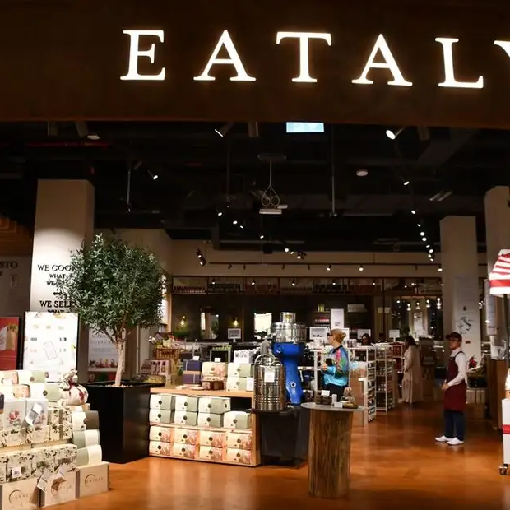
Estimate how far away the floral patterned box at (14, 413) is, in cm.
519.5
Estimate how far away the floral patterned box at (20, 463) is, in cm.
514.1
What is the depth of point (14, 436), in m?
5.180
